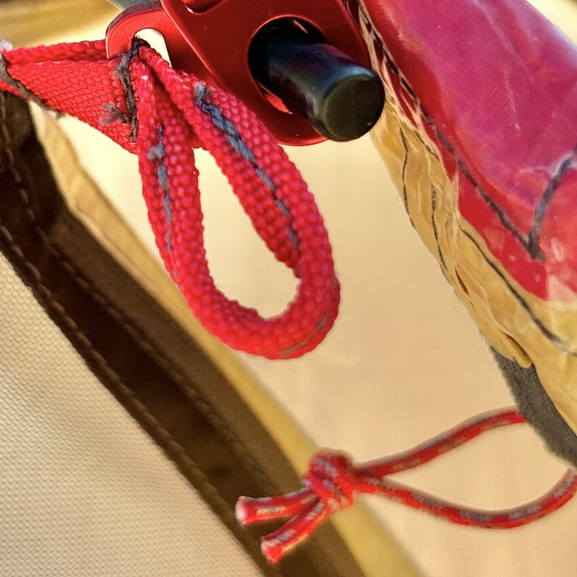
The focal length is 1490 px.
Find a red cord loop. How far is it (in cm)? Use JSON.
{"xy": [172, 177], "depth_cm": 16.8}
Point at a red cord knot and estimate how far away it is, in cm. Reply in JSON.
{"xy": [371, 480], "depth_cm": 19.1}
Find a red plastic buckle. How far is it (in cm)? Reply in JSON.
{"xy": [243, 17], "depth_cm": 16.8}
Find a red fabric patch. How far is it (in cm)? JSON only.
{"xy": [429, 35], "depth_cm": 16.1}
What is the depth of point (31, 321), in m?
0.203
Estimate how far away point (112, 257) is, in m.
0.215
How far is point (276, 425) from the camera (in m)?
0.225
